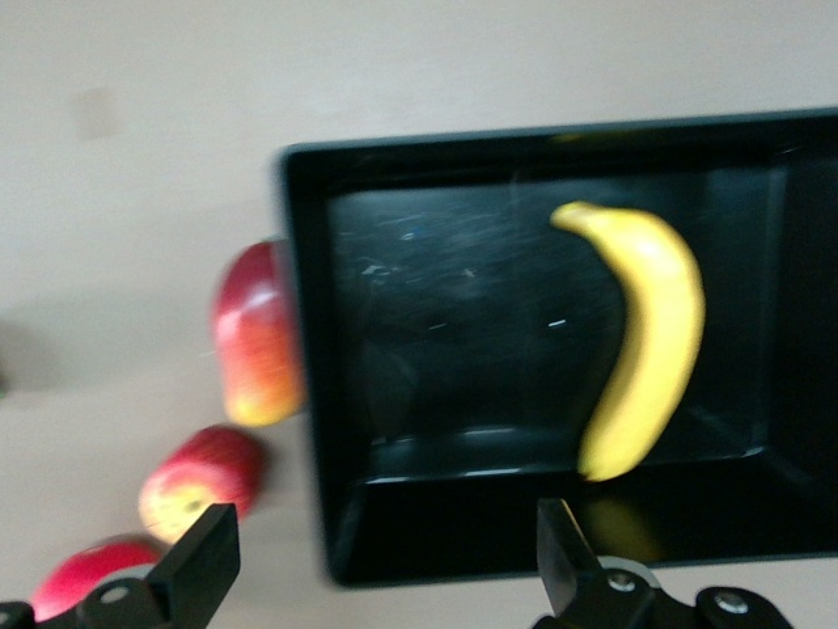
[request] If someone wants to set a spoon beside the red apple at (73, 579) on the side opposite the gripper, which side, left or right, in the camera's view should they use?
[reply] left
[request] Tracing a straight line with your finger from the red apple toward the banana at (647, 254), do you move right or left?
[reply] right
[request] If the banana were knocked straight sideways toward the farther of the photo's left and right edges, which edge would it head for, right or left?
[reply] left
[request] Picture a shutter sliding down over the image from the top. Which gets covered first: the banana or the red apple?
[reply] the banana
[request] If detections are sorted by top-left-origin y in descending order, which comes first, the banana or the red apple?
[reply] the red apple
